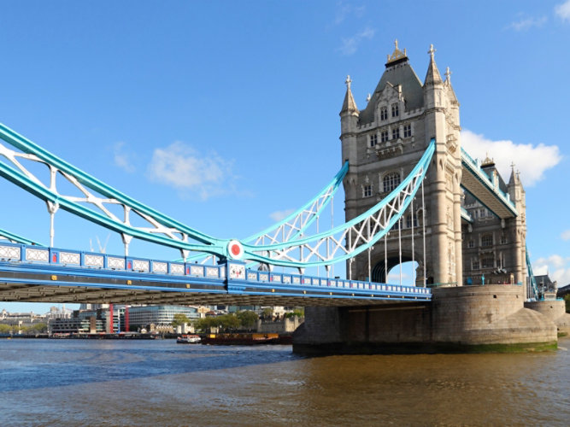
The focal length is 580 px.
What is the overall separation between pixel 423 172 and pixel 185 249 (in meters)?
27.5

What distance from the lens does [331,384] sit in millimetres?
25844

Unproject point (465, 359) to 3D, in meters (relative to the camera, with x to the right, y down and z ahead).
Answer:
(10.95, 8.90, 35.09)

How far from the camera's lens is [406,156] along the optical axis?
164 ft

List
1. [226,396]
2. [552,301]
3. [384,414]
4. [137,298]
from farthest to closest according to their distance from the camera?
1. [552,301]
2. [137,298]
3. [226,396]
4. [384,414]

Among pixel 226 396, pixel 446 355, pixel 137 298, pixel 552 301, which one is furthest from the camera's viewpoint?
pixel 552 301

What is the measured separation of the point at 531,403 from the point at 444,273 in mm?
26188

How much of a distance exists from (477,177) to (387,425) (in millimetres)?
47595

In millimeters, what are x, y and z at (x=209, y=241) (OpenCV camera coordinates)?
(-3453, 1275, 26547)

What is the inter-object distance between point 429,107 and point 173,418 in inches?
1488

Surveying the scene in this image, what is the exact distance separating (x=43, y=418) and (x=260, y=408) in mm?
6983

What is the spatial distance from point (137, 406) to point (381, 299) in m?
20.4

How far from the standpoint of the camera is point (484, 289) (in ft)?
132

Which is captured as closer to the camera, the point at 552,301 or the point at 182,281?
the point at 182,281

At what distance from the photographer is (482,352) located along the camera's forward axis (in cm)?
3888

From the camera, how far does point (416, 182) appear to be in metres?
46.8

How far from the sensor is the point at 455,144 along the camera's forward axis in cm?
5116

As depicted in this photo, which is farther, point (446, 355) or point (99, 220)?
point (446, 355)

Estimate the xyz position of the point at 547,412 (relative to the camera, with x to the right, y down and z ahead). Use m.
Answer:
(8.49, 6.46, 18.72)

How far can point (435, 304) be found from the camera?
4156cm

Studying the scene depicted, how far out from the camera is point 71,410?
19.7 metres

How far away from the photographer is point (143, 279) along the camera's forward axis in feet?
73.3

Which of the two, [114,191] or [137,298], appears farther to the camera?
[137,298]
